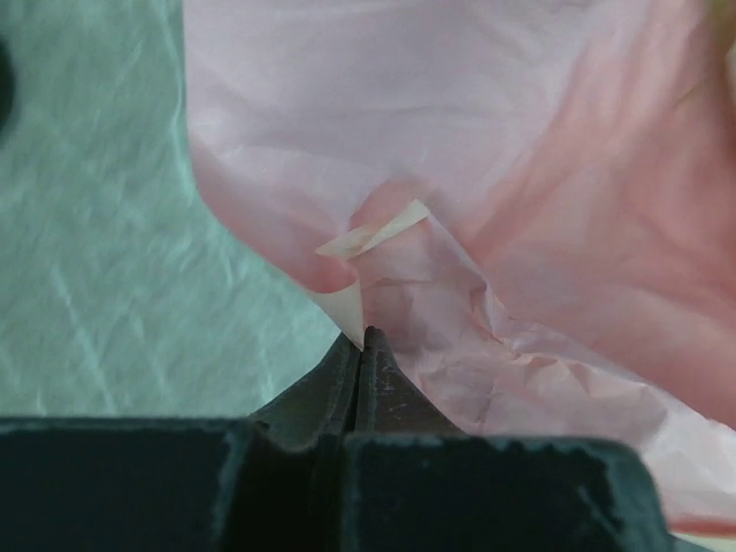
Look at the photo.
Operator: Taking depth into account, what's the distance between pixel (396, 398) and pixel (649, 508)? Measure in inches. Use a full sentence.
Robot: The actual distance between pixel (396, 398) and pixel (649, 508) is close to 2.4 inches.
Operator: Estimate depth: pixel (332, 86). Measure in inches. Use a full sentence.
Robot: Pixel (332, 86) is at a depth of 10.0 inches.
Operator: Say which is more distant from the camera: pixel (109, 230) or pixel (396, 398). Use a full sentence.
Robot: Between pixel (109, 230) and pixel (396, 398), the one lying at greater depth is pixel (109, 230).
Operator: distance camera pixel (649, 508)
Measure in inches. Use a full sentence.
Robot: The camera is separated from pixel (649, 508) by 1.2 inches.
